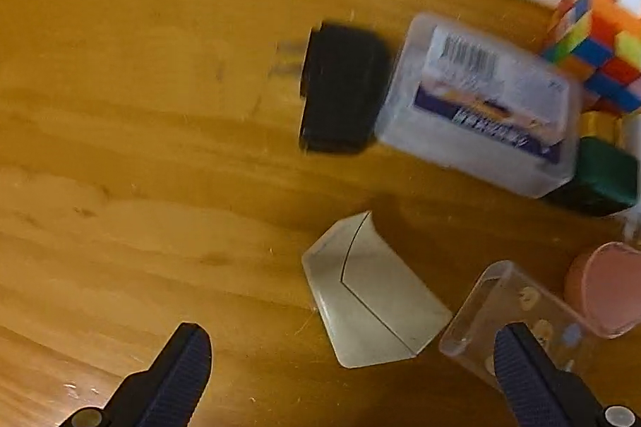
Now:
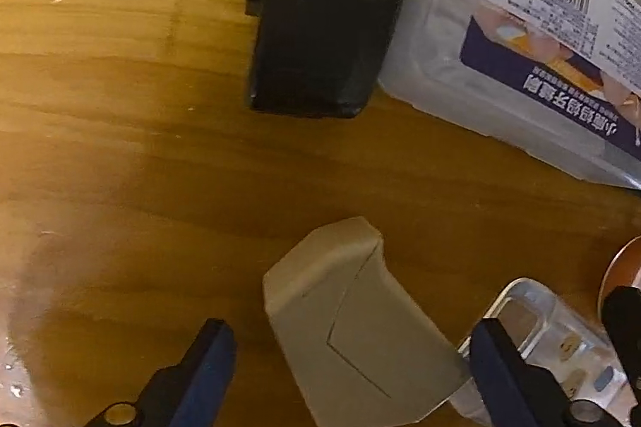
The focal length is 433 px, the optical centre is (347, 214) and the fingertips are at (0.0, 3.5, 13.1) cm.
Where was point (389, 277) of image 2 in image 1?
[381, 241]
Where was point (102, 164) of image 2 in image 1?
[204, 180]
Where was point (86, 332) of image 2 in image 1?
[171, 294]
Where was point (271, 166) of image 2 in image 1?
[313, 186]
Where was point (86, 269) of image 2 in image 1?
[183, 248]
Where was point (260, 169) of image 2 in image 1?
[305, 187]
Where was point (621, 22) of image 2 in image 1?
[522, 78]
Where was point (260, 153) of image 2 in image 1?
[306, 177]
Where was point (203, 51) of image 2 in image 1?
[275, 117]
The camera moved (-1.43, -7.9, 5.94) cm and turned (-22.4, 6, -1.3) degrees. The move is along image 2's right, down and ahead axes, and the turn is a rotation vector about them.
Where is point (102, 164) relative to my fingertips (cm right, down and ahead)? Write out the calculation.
Same point in image 1: (204, 180)
Lens distortion: significant, but it mostly cancels in the depth
With the camera's turn undone = (204, 180) rotated by (22.4, -6, 1.3) degrees = (133, -16)
Disparity in y = -16 - 164 = -180 px
Pixels from centre = -16 - 214 = -230 px
Depth = (focal length × move down - pixels from centre × move ahead) / disparity = (433 × (-7.9) - (-230) × 5.94) / (-180) = (-3420.7 - (-1366.2)) / (-180) = -2054.5 / (-180) = 11.4 cm
Right of the camera ≈ -7.3 cm
Down from the camera ≈ -1.5 cm
Offset = (right, down, depth) - fingertips = (-7.3, -1.5, 11.4) - (0.0, 3.5, 13.1) = (-7.3, -5.0, -1.7) cm
Is that point where the fingertips would close? no
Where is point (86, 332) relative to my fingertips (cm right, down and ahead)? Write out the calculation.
Same point in image 1: (171, 294)
Lens distortion: significant, but it mostly cancels in the depth
With the camera's turn undone = (171, 294) rotated by (22.4, -6, 1.3) degrees = (114, 117)
Disparity in y = 117 - 332 = -215 px
Pixels from centre = 117 - 214 = -97 px
Depth = (focal length × move down - pixels from centre × move ahead) / disparity = (433 × (-7.9) - (-97) × 5.94) / (-215) = (-3420.7 - (-576.18)) / (-215) = -2844.52 / (-215) = 13.2 cm
Right of the camera ≈ -9.5 cm
Down from the camera ≈ 4.3 cm
Offset = (right, down, depth) - fingertips = (-9.5, 4.3, 13.2) - (0.0, 3.5, 13.1) = (-9.5, 0.8, 0.1) cm
Is that point where the fingertips would close? no
